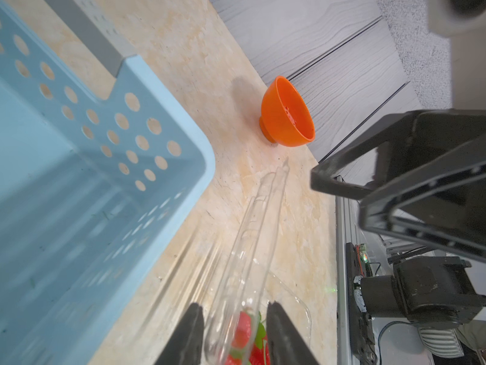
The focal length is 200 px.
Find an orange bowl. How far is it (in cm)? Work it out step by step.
Location: (286, 122)
Edges: (269, 86), (296, 145)
Apparent span = sqrt((296 - 269)^2 + (145 - 86)^2) = 65 px
Actual span: about 9.4 cm
Depth = focal length * actual span / apparent span = 200 * 9.4 / 65 = 28.9 cm
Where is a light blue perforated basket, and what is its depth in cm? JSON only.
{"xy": [65, 193], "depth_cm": 12.1}
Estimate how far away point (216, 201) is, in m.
0.217
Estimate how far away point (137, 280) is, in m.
0.073
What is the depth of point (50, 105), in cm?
11.5
